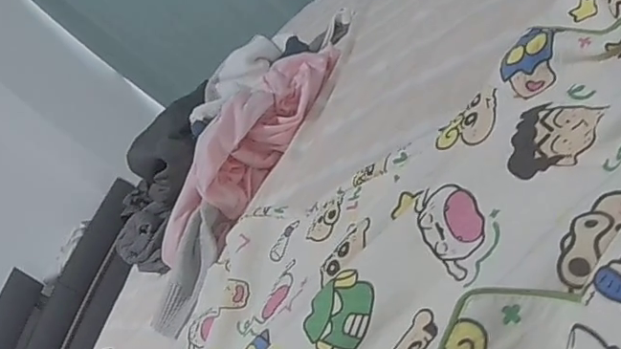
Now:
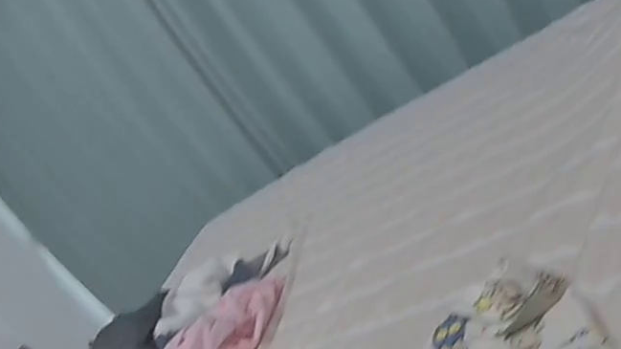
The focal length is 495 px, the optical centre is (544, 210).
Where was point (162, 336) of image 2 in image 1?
[198, 123]
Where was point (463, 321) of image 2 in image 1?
[550, 34]
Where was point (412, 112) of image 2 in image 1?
out of view
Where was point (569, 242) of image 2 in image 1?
out of view
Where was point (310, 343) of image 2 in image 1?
[355, 111]
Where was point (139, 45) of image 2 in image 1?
out of view
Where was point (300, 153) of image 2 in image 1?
out of view
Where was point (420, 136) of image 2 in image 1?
out of view
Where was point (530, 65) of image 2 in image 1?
out of view
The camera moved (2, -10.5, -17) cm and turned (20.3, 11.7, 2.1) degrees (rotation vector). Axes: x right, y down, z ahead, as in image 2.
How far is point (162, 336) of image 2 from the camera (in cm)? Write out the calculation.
Match in image 1: (198, 123)
Lens distortion: too large to triangulate
Estimated depth: about 65.7 cm
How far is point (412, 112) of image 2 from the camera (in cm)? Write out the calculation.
Match in image 1: out of view, so can't triangulate
Estimated depth: about 127.6 cm
